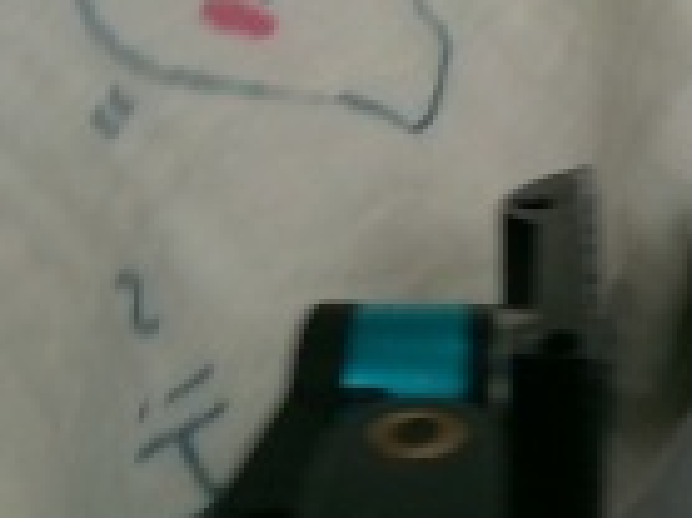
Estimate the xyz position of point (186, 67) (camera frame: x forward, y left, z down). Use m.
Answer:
(0.124, 0.017, -0.021)

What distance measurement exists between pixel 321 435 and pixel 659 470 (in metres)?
0.034

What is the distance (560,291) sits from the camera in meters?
0.078

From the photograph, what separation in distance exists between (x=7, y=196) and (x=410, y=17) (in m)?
0.046

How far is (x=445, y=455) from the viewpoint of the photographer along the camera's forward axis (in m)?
0.067

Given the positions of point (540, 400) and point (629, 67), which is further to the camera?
point (629, 67)

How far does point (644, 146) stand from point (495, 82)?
0.065ft

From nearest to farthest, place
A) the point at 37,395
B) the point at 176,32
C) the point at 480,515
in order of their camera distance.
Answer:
1. the point at 480,515
2. the point at 37,395
3. the point at 176,32

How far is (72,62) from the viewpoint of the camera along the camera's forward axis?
12.8 centimetres

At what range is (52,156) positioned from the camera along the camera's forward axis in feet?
0.394

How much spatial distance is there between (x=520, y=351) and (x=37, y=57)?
7.9 cm

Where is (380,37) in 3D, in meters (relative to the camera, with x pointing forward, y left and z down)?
(0.122, -0.004, -0.025)

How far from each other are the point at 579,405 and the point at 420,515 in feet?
0.048

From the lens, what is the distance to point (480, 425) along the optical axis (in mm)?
69

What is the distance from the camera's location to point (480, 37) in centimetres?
11.9

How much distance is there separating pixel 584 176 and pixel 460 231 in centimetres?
1.6

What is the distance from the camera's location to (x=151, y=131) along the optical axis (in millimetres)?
119

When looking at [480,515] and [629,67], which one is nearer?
[480,515]

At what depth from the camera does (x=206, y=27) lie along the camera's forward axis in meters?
0.127

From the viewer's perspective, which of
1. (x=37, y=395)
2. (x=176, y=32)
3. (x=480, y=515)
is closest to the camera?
(x=480, y=515)

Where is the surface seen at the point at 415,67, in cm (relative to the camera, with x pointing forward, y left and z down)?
(11.8, -0.8, -2.1)

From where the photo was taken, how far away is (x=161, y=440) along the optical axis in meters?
0.101
